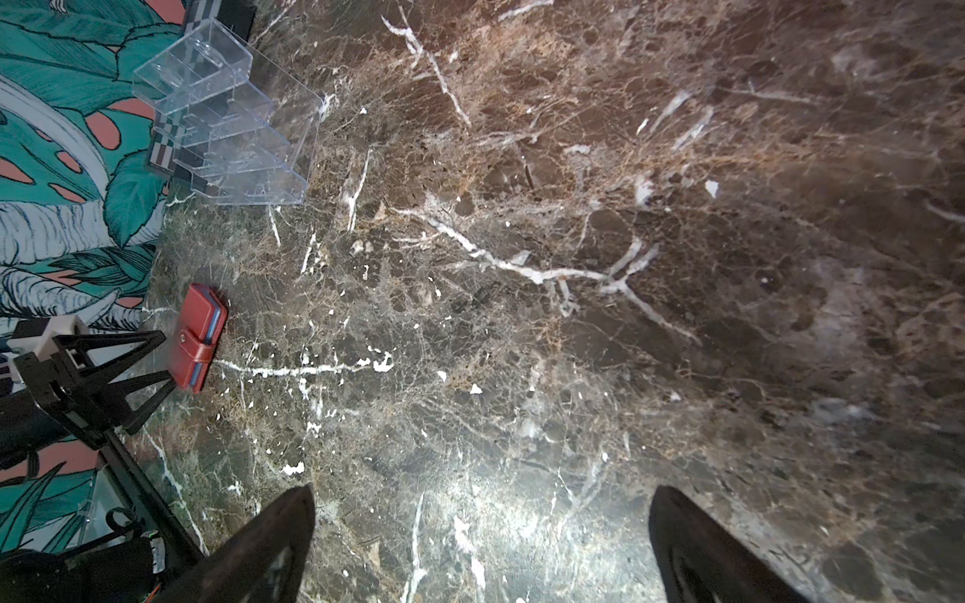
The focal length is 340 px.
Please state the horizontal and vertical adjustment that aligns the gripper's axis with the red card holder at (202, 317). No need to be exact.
33 cm to the left and 10 cm down
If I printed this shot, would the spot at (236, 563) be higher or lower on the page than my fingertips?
lower
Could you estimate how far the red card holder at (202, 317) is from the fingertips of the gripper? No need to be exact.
44 cm
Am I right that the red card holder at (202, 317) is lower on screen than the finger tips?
no
